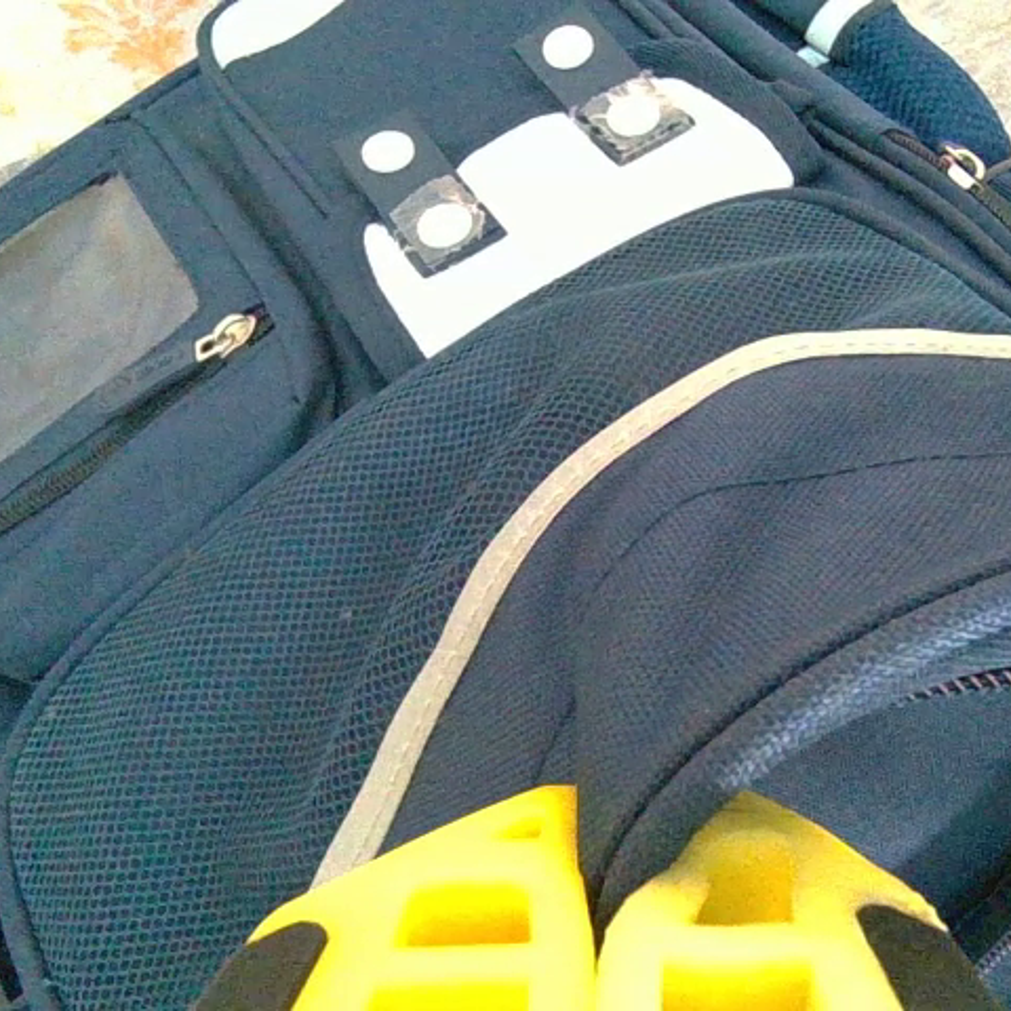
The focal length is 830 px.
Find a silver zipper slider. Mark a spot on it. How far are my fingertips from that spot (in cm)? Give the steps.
Where the fingertips would meet: pixel (613, 814), depth ≈ 9.4 cm
Silver zipper slider: pixel (236, 327), depth ≈ 22.3 cm
Ahead = object depth - fingertip depth = 22.3 - 9.4 = 12.9 cm
Right of the fingertips ≈ -10.0 cm
Down from the fingertips ≈ -8.3 cm
Total distance = √(ahead² + right² + down²) = √(12.9² + (-10.0)² + (-8.3)²) = 18.3 cm
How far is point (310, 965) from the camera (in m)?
0.057
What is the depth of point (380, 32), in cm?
24.7
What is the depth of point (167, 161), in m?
0.254
